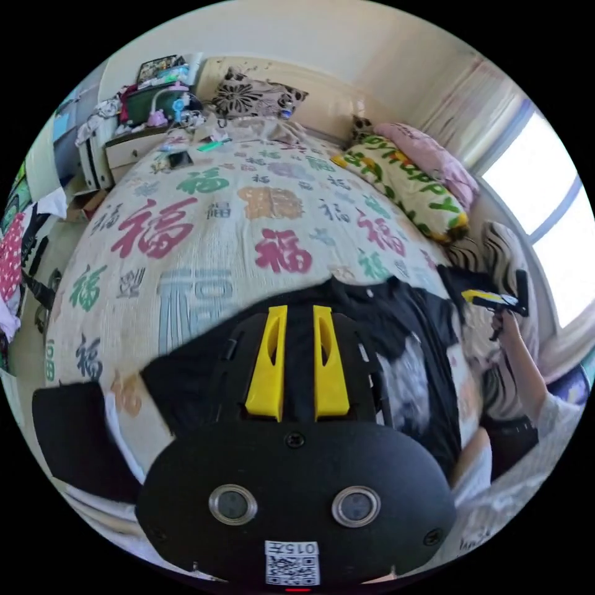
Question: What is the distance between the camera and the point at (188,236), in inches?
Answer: Looks like 11.9in.

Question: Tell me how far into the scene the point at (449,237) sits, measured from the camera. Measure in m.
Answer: I'd say 0.809m.

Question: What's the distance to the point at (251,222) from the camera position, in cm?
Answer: Around 37.6cm.

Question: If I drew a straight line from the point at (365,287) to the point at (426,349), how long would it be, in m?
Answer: 0.243m or so.

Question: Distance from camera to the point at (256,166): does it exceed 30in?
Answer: No.

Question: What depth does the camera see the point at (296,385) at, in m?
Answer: It's roughly 0.254m from the lens.

